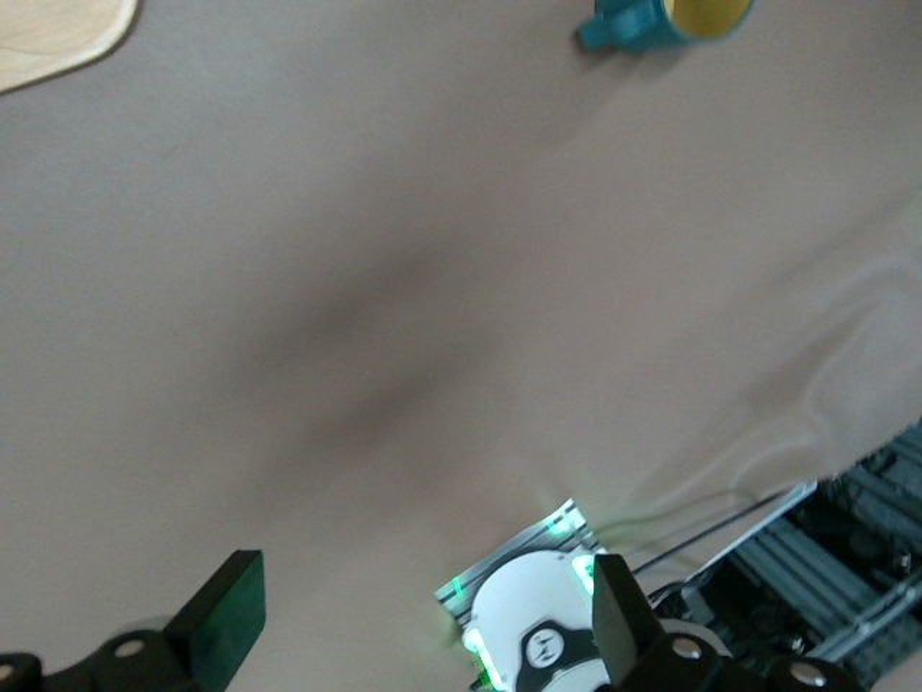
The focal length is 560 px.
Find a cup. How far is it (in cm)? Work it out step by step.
Position in the image: (628, 25)
Edge pixels: (581, 25), (736, 25)
Apparent size = 736 - 581 = 155 px
Real size ~ 11.4 cm
Depth = focal length * real size / apparent size = 560 * 11.4 / 155 = 41.2 cm
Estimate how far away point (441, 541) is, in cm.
61.6
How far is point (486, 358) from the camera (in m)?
0.547
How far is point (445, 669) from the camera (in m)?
0.698
